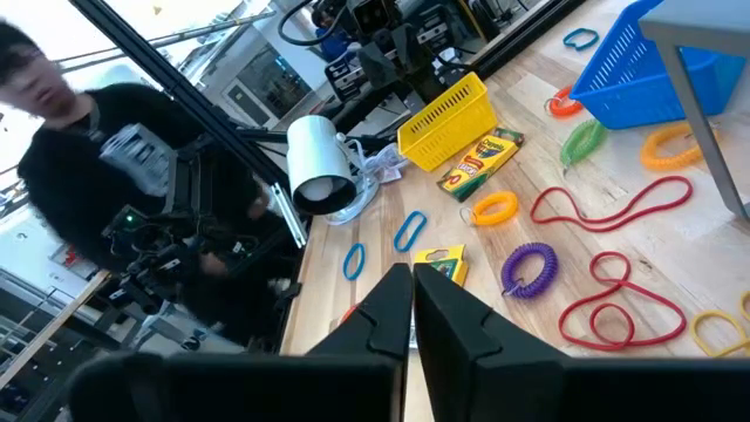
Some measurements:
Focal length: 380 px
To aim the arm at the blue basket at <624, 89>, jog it 8 inches right and 2 inches up.
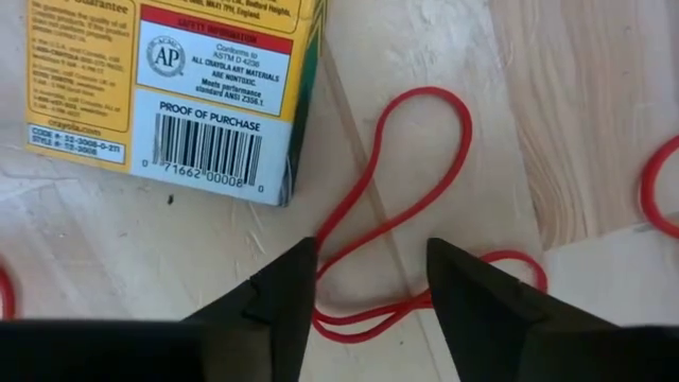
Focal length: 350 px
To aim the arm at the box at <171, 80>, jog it 2 inches left and 2 inches up.
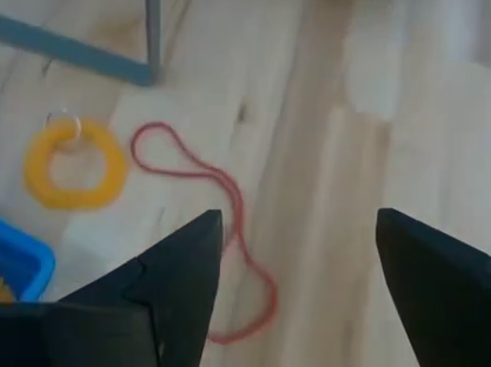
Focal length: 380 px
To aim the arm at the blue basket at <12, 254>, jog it 4 inches left and 1 inch down.
